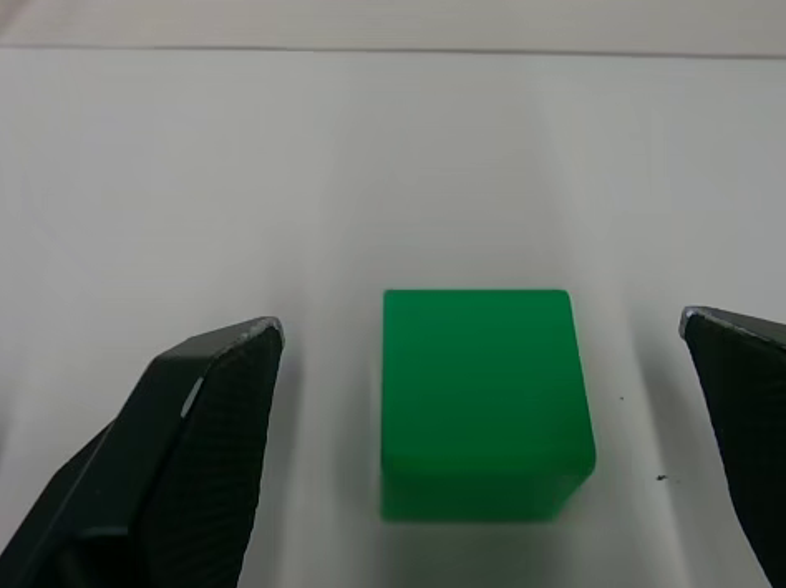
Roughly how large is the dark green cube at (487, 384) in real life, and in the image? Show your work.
Actual span ≈ 3.5 cm
Edges: (487, 290), (487, 522)
Span in the image = 522 - 290 = 232 px
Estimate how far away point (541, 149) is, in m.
0.153
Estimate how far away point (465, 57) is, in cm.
17.3
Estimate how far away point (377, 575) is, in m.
0.096
